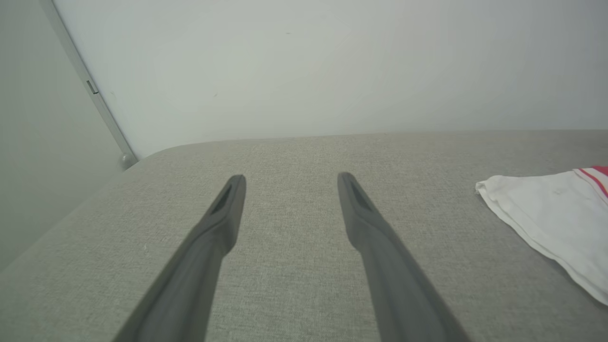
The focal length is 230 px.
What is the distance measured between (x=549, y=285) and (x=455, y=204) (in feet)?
0.293

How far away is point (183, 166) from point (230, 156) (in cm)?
7.4

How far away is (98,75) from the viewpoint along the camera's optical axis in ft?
1.973

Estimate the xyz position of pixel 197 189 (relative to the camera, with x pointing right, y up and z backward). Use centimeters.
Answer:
(-13.8, -3.4, -30.2)

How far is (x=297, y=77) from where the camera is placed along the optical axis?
1.775 feet

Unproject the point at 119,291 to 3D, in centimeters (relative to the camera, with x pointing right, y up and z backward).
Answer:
(-15.7, -11.0, -19.0)

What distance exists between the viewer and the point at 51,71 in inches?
20.08

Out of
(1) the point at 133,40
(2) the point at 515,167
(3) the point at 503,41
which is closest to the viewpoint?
(2) the point at 515,167

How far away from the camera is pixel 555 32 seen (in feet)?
1.379

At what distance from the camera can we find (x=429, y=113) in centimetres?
54.1

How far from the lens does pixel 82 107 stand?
58.6 centimetres

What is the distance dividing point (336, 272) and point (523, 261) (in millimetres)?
143

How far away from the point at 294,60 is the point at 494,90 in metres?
0.446

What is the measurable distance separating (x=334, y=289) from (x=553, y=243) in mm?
183

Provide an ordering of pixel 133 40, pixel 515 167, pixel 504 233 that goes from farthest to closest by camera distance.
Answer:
pixel 133 40, pixel 515 167, pixel 504 233

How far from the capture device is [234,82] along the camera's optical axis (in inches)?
22.37

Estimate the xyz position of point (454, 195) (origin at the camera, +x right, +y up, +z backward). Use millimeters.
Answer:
(155, -33, -236)

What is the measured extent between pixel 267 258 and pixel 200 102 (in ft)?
1.744

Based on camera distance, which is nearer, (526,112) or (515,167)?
(515,167)

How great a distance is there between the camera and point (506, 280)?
0.159 metres

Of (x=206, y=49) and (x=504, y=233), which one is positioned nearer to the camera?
(x=504, y=233)

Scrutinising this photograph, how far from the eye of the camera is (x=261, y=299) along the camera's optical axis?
0.171 m

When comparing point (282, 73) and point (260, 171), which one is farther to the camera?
point (282, 73)
